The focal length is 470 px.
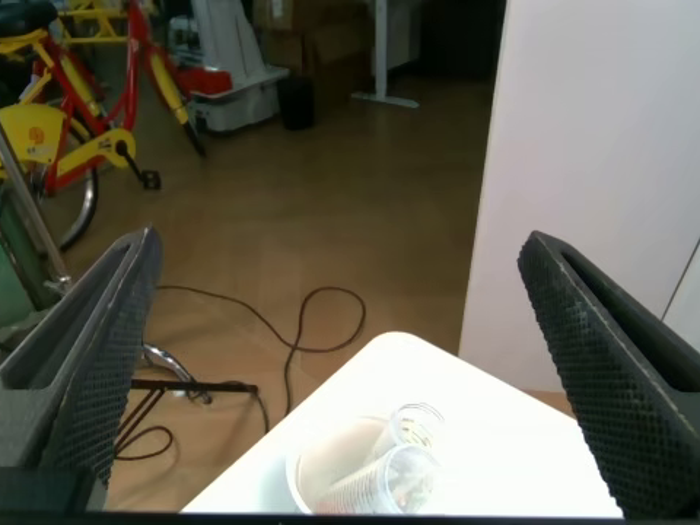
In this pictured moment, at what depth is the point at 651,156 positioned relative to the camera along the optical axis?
86.7cm

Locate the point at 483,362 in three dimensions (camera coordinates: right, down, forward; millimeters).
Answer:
(327, 248, 1219)

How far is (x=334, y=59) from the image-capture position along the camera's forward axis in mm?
3248

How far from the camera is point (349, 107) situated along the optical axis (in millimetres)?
3267

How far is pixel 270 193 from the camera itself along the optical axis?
2.326m

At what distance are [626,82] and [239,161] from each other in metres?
2.181

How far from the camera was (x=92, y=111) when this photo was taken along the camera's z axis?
209.0 centimetres

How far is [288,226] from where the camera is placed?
206.7 centimetres

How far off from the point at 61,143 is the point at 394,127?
183.3cm

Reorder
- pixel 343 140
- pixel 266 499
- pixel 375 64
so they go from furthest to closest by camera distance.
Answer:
pixel 375 64 > pixel 343 140 > pixel 266 499

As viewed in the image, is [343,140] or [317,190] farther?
[343,140]

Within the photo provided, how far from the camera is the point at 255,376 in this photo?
4.500 feet

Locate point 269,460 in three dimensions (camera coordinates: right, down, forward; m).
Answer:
(-0.059, 0.144, 0.338)

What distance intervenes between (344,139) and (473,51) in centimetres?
129.7

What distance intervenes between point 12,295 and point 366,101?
2.636 metres

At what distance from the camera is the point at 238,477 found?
12.93 inches

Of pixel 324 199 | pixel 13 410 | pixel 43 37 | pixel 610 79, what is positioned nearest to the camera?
pixel 13 410

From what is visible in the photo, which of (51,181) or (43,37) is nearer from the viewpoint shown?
(43,37)

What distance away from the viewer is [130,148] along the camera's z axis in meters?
2.253

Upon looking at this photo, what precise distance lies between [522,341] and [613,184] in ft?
1.378

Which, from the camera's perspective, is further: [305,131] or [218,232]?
[305,131]

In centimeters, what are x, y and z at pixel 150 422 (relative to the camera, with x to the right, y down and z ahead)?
(-53.8, 43.2, 121.9)

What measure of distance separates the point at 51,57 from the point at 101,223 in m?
0.760
